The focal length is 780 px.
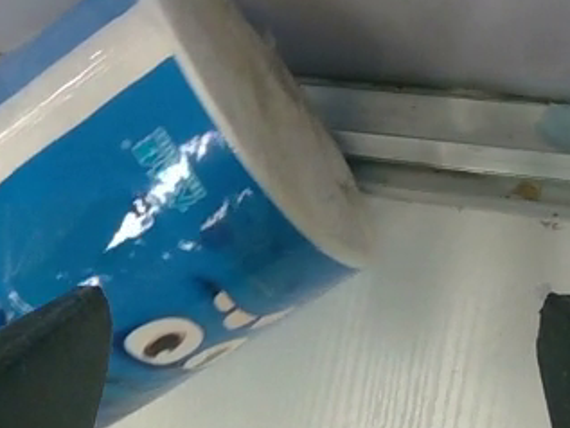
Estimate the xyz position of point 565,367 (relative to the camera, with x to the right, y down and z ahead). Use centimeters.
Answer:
(4.8, 2.6, 13.0)

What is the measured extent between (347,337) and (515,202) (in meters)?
0.077

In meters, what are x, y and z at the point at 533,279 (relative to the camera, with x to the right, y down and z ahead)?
(0.084, 0.022, 0.259)

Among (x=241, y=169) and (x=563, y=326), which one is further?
(x=241, y=169)

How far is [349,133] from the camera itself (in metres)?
0.299

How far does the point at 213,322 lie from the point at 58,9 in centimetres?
16.0

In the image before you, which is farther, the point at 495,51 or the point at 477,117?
the point at 477,117

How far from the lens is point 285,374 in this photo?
0.287 metres

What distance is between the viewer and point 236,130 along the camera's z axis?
0.599 feet

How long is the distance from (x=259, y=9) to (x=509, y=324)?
13.7 centimetres

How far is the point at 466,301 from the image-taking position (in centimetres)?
26.7

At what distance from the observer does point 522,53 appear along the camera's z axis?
0.257m

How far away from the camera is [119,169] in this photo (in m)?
0.186

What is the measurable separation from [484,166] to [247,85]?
0.116 meters

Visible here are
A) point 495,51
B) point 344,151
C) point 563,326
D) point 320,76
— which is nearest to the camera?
point 563,326

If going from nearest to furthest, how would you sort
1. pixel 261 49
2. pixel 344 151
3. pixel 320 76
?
pixel 261 49, pixel 344 151, pixel 320 76

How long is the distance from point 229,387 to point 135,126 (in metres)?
0.139

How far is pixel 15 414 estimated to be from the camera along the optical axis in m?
0.108

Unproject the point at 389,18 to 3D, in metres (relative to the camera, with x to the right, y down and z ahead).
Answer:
(0.034, -0.063, 0.252)

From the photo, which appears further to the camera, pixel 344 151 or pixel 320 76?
pixel 320 76

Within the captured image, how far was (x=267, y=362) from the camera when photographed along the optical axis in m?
0.289

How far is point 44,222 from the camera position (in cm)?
19.3

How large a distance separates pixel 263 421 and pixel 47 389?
178 mm
